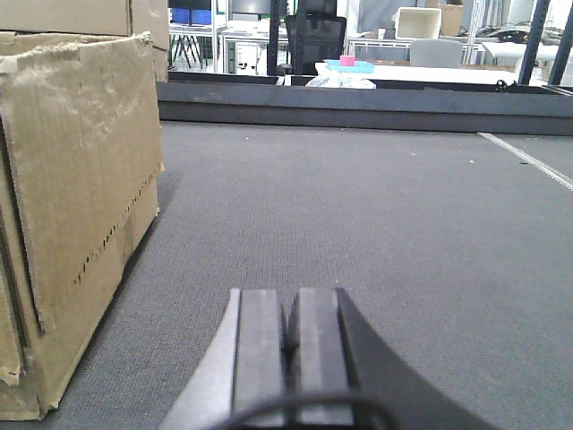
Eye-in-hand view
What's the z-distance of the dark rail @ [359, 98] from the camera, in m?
Roughly 1.013m from the viewpoint.
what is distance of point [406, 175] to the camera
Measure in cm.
It's roughly 69.5cm from the lens.
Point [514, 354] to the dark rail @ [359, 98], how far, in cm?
roughly 76.4cm
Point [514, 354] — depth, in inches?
Estimated at 13.1in.
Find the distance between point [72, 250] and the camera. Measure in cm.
27.9cm or so.
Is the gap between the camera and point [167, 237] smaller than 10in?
Nope
